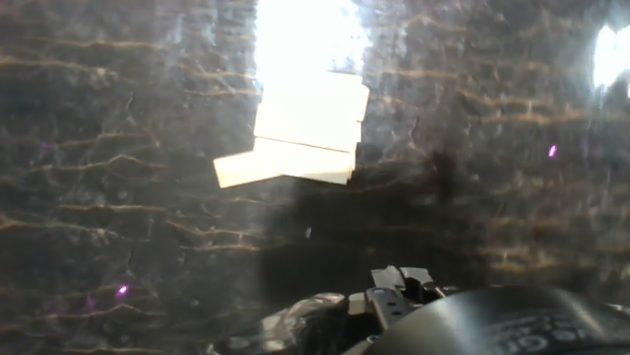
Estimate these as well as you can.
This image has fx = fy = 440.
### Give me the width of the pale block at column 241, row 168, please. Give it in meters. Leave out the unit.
0.025

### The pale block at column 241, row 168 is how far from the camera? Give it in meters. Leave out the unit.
0.373

